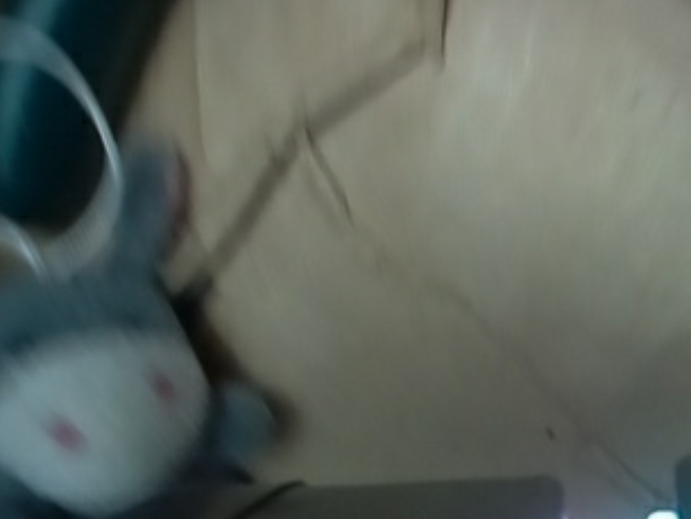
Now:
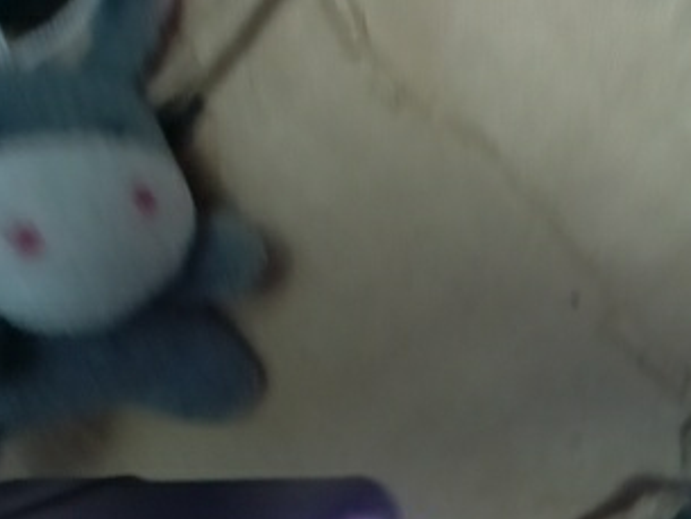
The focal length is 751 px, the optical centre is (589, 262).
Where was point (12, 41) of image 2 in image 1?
[44, 253]
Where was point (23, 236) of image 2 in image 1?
[65, 433]
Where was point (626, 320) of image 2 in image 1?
[598, 439]
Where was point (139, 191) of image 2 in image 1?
[158, 380]
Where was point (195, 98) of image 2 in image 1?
[207, 279]
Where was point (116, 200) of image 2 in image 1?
[139, 390]
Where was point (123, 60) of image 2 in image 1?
[138, 256]
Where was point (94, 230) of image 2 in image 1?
[121, 418]
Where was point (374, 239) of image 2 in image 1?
[367, 384]
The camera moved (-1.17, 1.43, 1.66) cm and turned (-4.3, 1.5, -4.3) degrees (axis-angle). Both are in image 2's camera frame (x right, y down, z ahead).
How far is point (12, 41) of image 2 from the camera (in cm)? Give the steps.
In image 1: (44, 253)
Lens distortion: too large to triangulate
Depth by eye ≈ 10.2 cm
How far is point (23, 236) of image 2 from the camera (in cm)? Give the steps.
In image 1: (65, 433)
Lens distortion: too large to triangulate
Depth by eye ≈ 8.9 cm
